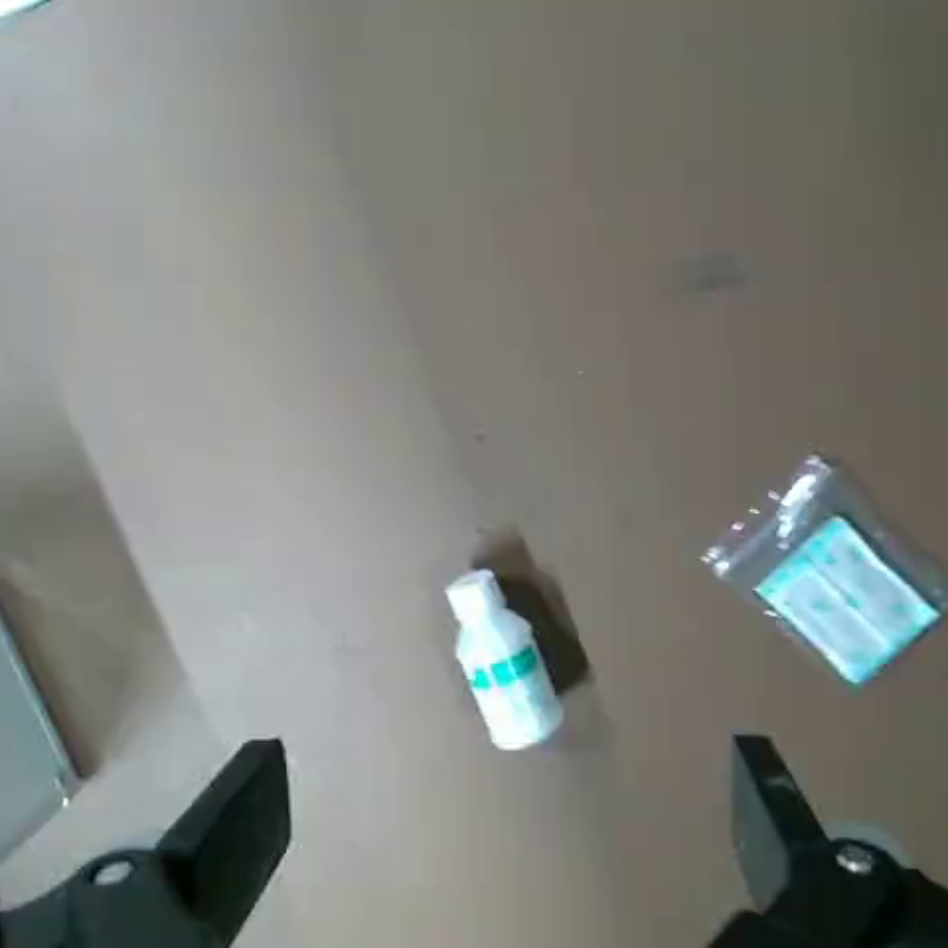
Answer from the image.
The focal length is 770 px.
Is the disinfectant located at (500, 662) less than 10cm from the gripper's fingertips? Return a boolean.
false
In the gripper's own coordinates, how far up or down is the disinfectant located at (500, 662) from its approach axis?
8.2cm down
